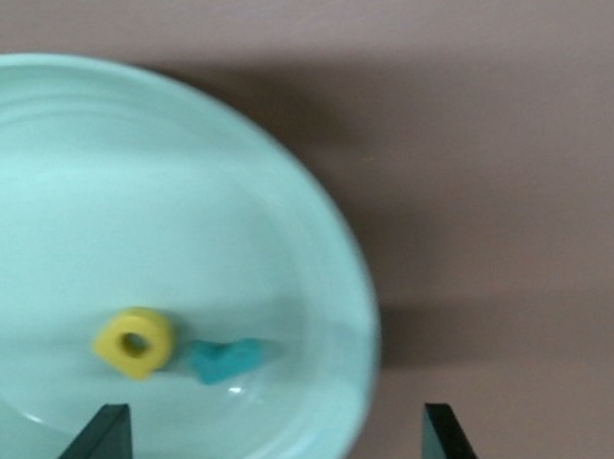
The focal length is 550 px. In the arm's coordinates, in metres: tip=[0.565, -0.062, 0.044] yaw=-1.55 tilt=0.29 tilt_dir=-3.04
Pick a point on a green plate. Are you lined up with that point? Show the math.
Green plate: at (41, 193)
Where the gripper would land: (281, 339)
Offset right in the image ≈ -0.079 m
Offset up in the image ≈ 0.059 m
Image right, in the arm's axes = (cos(yaw), sin(yaw)) = (cos(-1.55), sin(-1.55)) = (0.021, -1.000)
Image up, in the arm's axes = (-sin(yaw), cos(yaw)) = (1.000, 0.021)
Move = offset right × image right + offset up × image up = -0.079 × (0.021, -1.000) + 0.059 × (1.000, 0.021) = (0.057, 0.080) m
New position = tip + move = (0.565, -0.062) + (0.057, 0.080) = (0.622, 0.018) m
Distance to move = √(0.057² + 0.080²) = 0.098 m
Lined up (within 0.02 m)? 0.098 ≥ 0.02, so no
